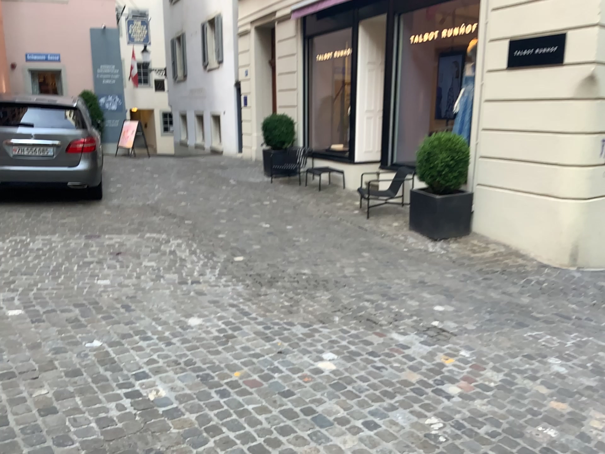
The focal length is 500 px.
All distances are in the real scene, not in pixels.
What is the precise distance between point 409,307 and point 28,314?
2981 mm

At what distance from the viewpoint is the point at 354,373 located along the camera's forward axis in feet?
10.0

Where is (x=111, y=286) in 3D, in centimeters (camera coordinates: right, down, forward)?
(-156, 49, 422)

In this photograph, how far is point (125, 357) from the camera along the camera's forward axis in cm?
300

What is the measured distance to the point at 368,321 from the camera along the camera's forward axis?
3.97m

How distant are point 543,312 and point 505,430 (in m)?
2.45

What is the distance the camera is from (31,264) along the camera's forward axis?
4648 mm

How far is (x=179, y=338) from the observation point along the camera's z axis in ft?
10.9

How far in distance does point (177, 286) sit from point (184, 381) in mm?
1684

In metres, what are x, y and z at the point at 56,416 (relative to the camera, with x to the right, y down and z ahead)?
(-1.12, 0.88, 2.35)

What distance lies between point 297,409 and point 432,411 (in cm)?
74

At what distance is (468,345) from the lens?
367 cm

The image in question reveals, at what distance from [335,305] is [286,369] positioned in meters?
1.32

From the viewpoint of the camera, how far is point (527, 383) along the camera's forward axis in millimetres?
3143

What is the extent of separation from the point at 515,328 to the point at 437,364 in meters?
1.19

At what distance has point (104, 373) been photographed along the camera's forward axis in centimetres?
278

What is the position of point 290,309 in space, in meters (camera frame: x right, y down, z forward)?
(-0.05, 0.66, 4.05)

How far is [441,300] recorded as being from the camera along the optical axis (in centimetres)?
473
